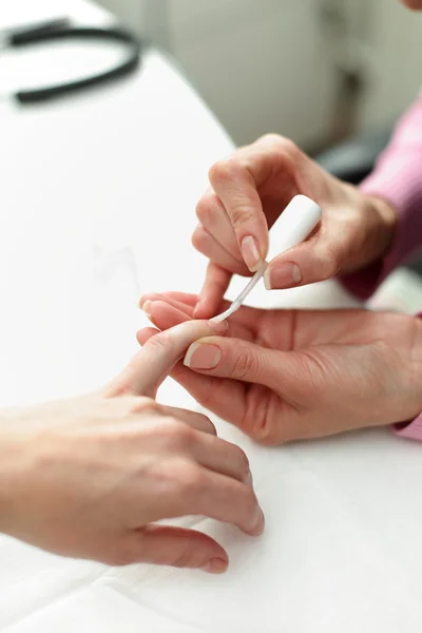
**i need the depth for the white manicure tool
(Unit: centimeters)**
44.3 cm.

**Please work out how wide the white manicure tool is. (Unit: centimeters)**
1.1 cm.

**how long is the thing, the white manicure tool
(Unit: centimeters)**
6.7 cm.

